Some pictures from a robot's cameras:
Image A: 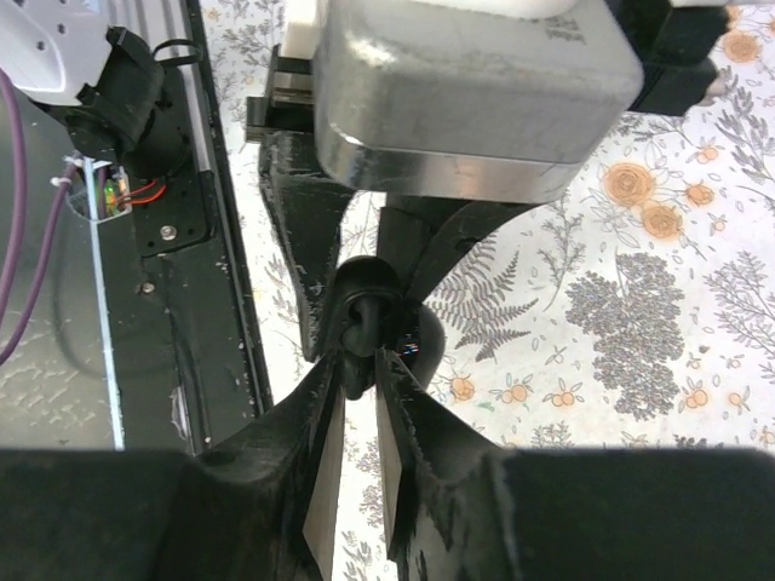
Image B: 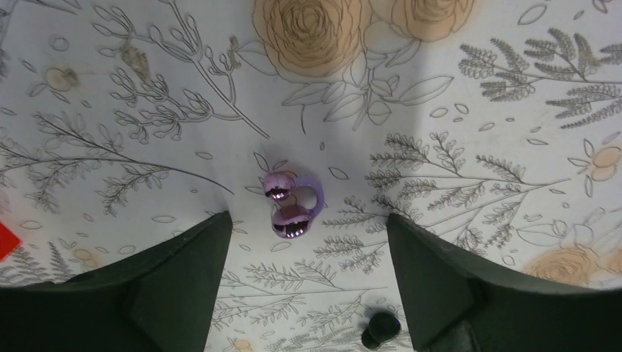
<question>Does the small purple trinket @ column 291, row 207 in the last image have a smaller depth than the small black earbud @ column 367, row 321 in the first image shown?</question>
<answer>yes</answer>
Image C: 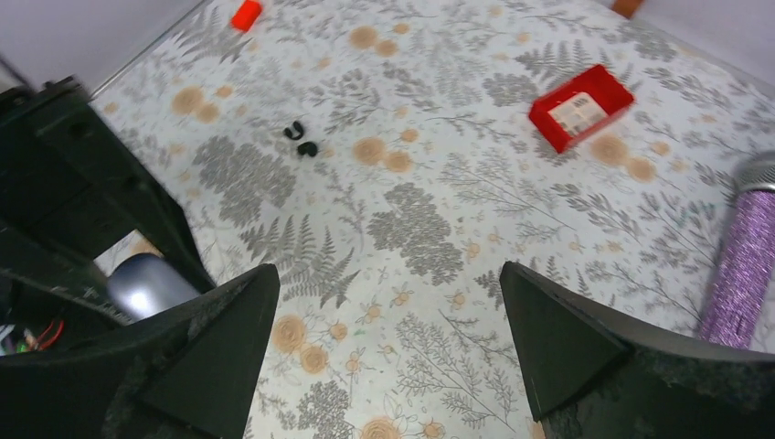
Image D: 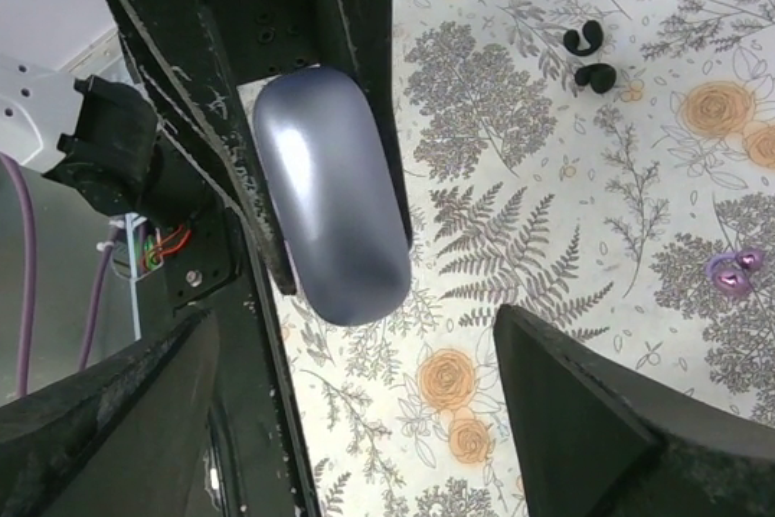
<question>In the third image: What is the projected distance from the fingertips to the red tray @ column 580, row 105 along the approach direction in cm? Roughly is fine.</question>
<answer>34</answer>
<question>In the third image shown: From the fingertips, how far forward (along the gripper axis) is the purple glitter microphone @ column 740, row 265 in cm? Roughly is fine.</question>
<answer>13</answer>
